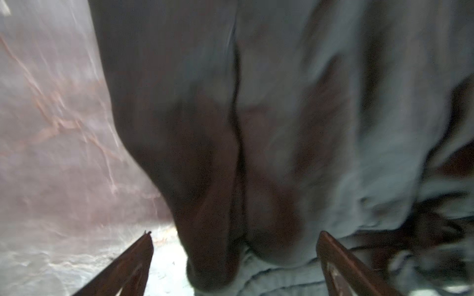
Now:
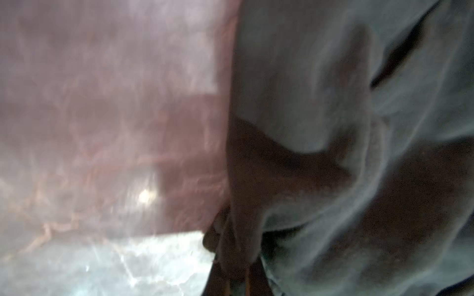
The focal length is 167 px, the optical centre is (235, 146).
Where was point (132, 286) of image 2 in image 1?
[112, 192]
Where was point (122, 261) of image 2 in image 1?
[107, 164]
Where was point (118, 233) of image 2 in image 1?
[108, 137]
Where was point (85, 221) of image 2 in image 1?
[85, 123]
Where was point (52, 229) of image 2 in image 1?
[59, 123]
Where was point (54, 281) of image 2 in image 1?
[50, 176]
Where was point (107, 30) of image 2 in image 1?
out of view
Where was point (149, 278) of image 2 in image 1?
[127, 187]
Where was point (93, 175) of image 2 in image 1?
[96, 86]
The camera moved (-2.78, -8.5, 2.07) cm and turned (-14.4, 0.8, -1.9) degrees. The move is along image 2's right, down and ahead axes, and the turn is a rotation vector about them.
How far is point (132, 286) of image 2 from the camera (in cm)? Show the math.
Same point in image 1: (112, 192)
Lens distortion: small, but non-square pixels can throw off triangulation
Depth by eye ~ 10.5 cm
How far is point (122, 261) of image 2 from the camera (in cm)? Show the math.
Same point in image 1: (107, 164)
Lens distortion: small, but non-square pixels can throw off triangulation
Depth by eye ~ 9.9 cm
